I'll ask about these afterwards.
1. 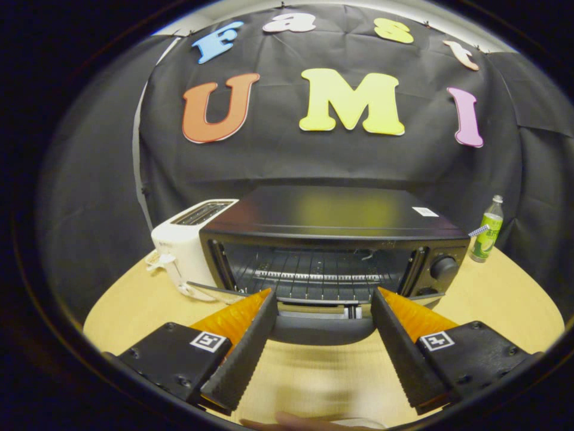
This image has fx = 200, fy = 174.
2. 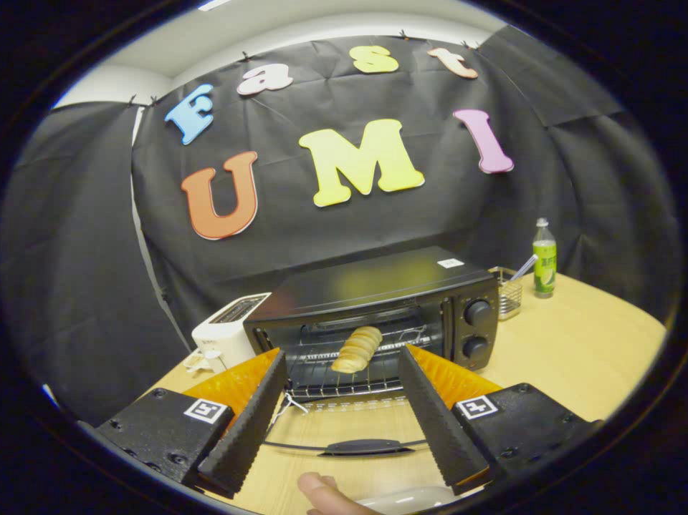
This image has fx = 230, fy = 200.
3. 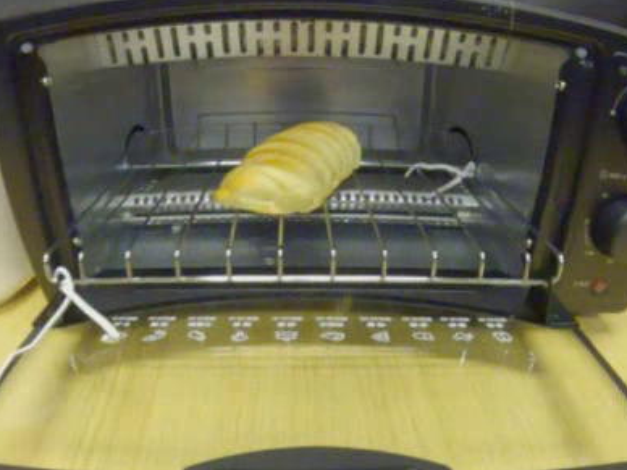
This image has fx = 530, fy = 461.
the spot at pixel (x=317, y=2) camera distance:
19 cm
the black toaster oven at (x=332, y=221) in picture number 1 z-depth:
22 cm
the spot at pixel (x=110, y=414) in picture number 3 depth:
20 cm
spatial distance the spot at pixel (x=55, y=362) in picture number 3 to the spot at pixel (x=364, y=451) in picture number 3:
17 cm
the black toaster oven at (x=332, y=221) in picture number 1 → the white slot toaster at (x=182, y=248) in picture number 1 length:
23 cm
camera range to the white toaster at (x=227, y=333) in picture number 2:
31 cm
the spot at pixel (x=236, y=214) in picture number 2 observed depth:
68 cm
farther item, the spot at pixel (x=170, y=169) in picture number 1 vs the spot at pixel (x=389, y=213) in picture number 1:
the spot at pixel (x=170, y=169) in picture number 1
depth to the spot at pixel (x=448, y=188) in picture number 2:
64 cm
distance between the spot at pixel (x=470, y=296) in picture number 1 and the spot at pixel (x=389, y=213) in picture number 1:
30 cm
